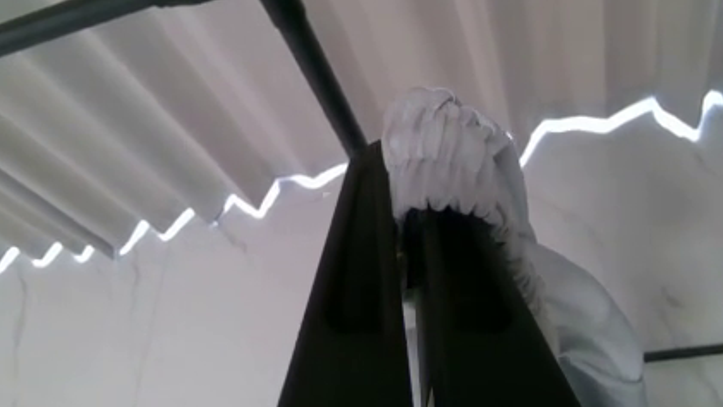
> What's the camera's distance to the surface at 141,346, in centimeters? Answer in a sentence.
Looking through the camera, the surface at 141,346 is about 158 centimeters away.
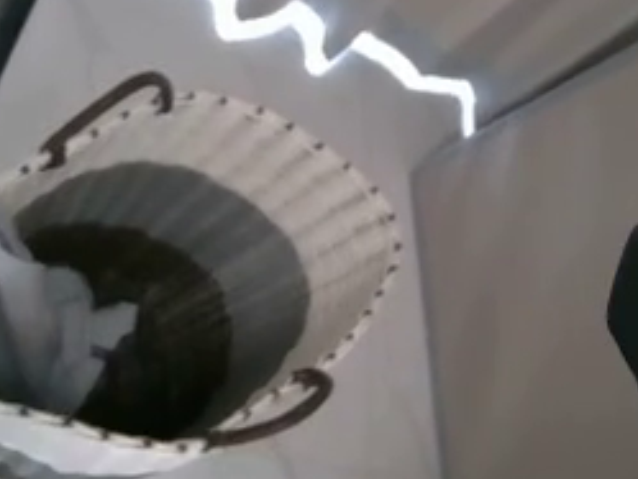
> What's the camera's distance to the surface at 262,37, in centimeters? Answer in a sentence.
Looking through the camera, the surface at 262,37 is about 158 centimeters away.
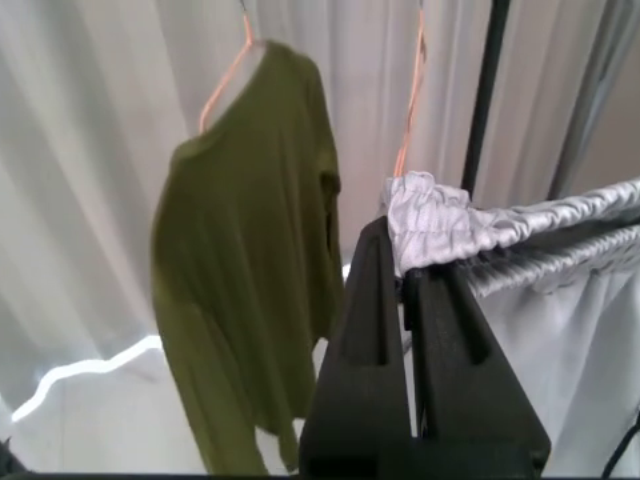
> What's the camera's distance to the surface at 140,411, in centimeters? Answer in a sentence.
Looking through the camera, the surface at 140,411 is about 128 centimeters away.
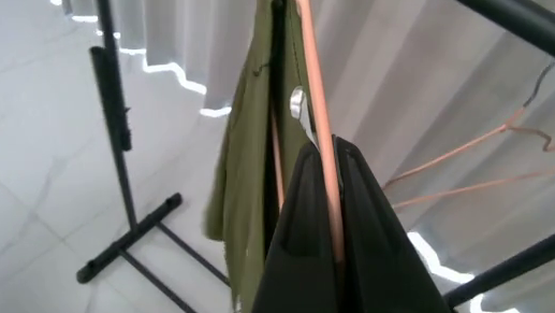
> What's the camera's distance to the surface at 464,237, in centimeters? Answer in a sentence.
Looking through the camera, the surface at 464,237 is about 127 centimeters away.
